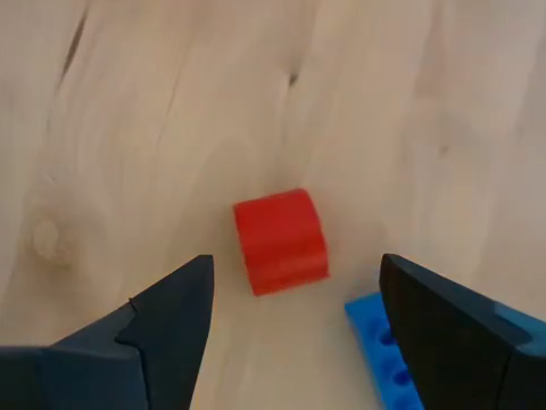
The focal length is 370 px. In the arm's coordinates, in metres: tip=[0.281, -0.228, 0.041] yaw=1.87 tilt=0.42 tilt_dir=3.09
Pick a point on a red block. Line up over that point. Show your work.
Red block: at (282, 240)
Going straight down, the gripper lands at: (271, 261)
Error right in the image ≈ 0.004 m
Error up in the image ≈ 0.008 m
Image right, in the arm's axes = (cos(yaw), sin(yaw)) = (cos(1.87), sin(1.87)) = (-0.295, 0.956)
Image up, in the arm's axes = (-sin(yaw), cos(yaw)) = (-0.956, -0.295)
Move = error right × image right + error up × image up = 0.004 × (-0.295, 0.956) + 0.008 × (-0.956, -0.295) = (-0.009, 0.001) m
Goal = tip + move = (0.281, -0.228) + (-0.009, 0.001) = (0.272, -0.227) m
Distance to move = √((-0.009)² + 0.001²) = 0.009 m
Lined up before the move (within 0.02 m)? 0.009 < 0.02, so yes
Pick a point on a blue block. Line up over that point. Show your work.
Blue block: at (381, 352)
Going straight down, the gripper lands at: (271, 261)
Error right in the image ≈ 0.047 m
Error up in the image ≈ -0.038 m
Image right, in the arm's axes = (cos(yaw), sin(yaw)) = (cos(1.87), sin(1.87)) = (-0.295, 0.956)
Image up, in the arm's axes = (-sin(yaw), cos(yaw)) = (-0.956, -0.295)
Move = error right × image right + error up × image up = 0.047 × (-0.295, 0.956) + (-0.038) × (-0.956, -0.295) = (0.022, 0.056) m
Goal = tip + move = (0.281, -0.228) + (0.022, 0.056) = (0.303, -0.172) m
Distance to move = √(0.022² + 0.056²) = 0.060 m
Lined up before the move (within 0.02 m)? 0.060 ≥ 0.02, so no
